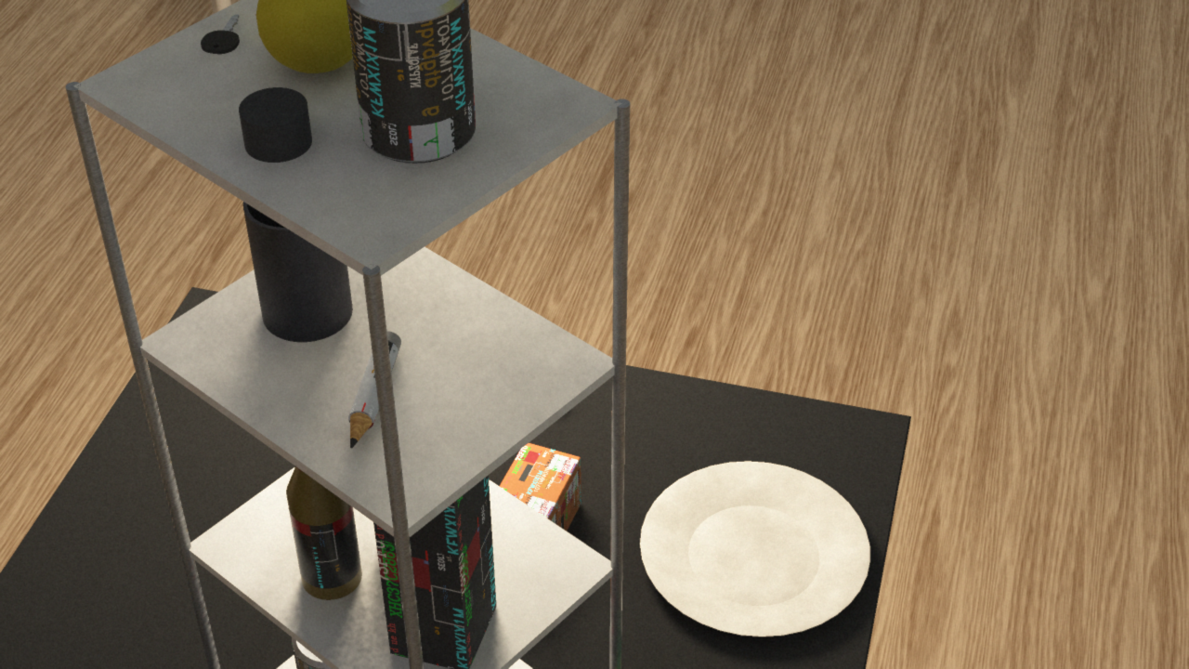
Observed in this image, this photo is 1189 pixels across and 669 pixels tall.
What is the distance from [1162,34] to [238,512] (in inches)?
116.73

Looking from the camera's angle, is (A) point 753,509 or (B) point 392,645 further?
(A) point 753,509

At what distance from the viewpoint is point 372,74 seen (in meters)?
1.054

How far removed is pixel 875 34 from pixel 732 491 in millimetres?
2251

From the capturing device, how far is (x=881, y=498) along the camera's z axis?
184.6 cm

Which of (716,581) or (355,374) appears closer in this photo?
(355,374)

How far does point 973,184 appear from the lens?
3462mm

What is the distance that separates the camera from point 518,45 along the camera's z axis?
3.839 metres

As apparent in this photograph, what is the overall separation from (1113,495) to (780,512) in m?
1.208

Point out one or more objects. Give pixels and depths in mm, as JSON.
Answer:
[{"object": "cylinder", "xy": [275, 124], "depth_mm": 1079}, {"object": "marker", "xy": [367, 395], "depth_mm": 1250}]

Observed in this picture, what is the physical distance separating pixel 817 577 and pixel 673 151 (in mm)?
1892

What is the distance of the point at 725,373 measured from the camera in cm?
305.5

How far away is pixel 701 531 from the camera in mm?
1806

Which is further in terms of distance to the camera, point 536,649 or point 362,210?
point 536,649

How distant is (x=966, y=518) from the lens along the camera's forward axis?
9.187 ft

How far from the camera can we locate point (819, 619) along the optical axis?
1702 mm

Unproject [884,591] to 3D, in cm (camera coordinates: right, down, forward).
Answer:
(45.2, 40.0, 268.9)

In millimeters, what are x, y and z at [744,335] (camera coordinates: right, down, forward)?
(272, 3, 3128)
